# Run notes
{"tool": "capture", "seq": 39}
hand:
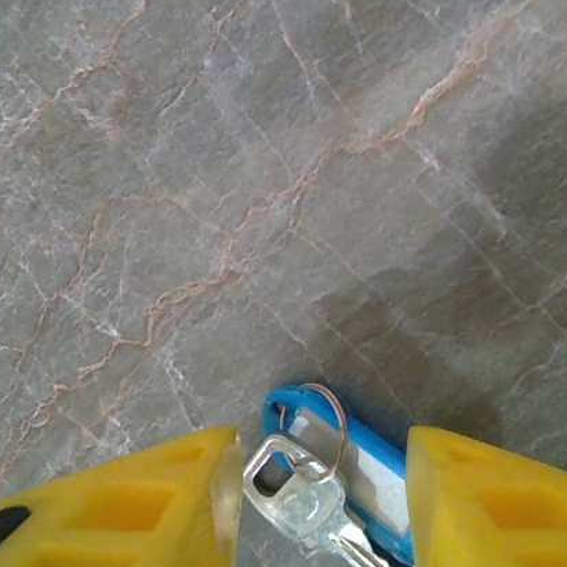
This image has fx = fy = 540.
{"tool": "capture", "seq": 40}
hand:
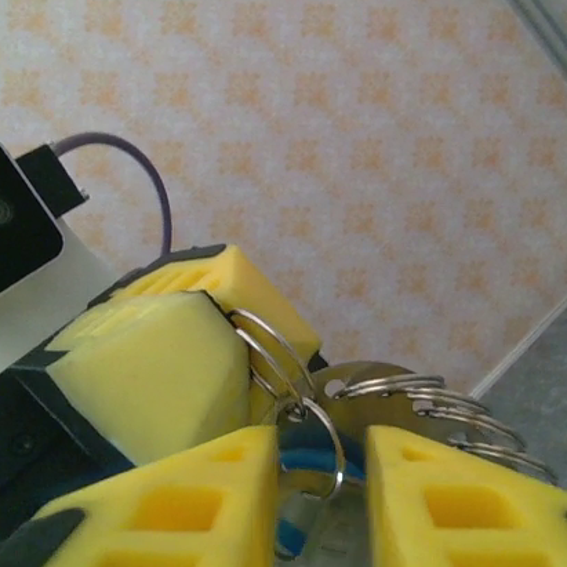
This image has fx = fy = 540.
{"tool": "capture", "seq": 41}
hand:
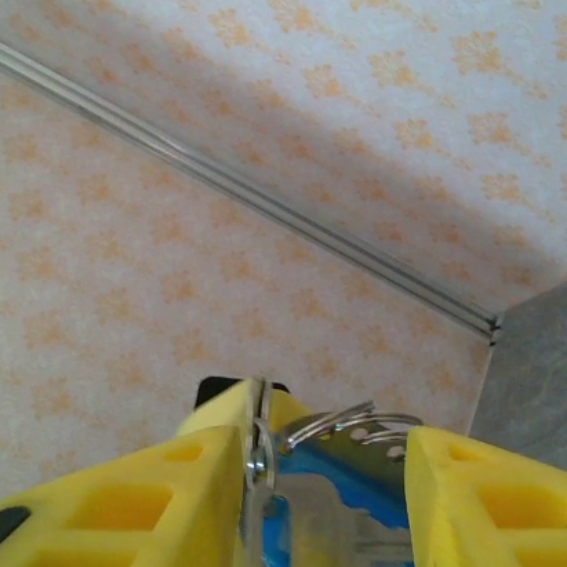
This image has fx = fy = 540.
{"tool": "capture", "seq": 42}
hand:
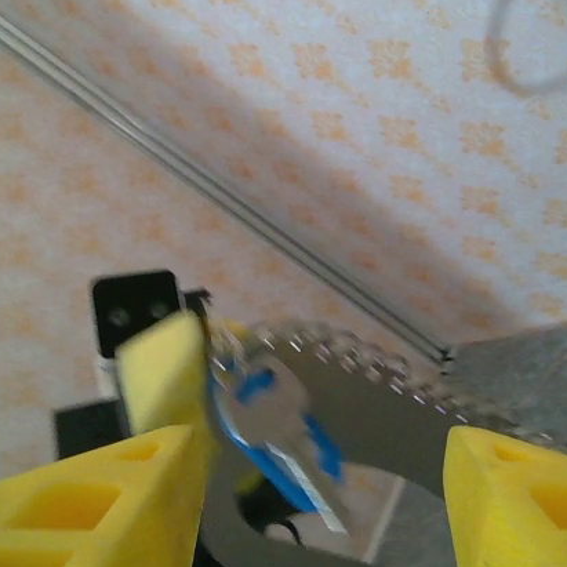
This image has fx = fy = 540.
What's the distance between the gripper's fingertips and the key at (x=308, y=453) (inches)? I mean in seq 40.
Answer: approximately 0.5 inches
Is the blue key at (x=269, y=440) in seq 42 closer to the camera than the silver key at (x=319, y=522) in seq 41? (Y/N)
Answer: N
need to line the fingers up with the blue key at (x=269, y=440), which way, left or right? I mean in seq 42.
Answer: left
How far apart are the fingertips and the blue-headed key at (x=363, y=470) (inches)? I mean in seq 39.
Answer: approximately 0.7 inches
